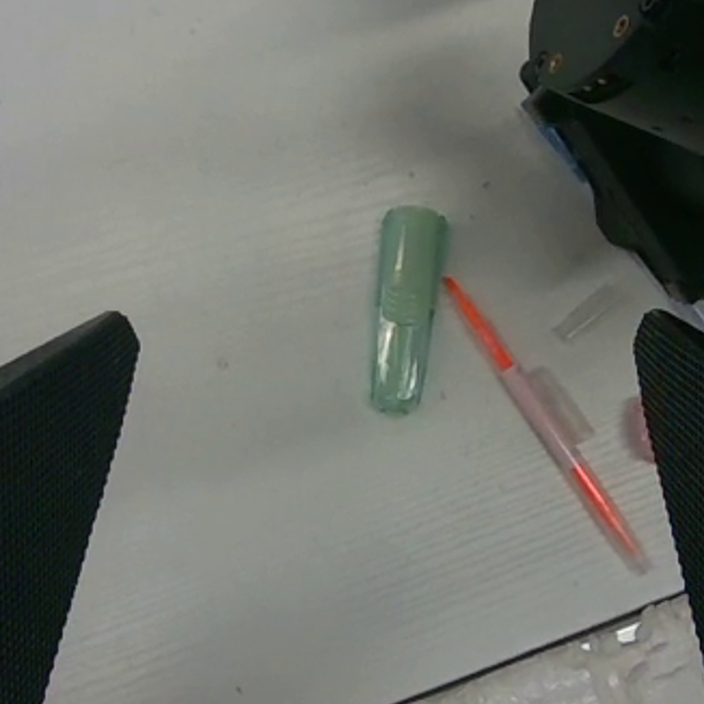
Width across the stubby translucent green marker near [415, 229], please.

~22 mm

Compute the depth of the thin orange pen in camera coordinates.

~349 mm

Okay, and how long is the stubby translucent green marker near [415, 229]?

~84 mm

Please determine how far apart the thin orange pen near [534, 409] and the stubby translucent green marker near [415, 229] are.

~89 mm

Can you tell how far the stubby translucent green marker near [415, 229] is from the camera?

~349 mm

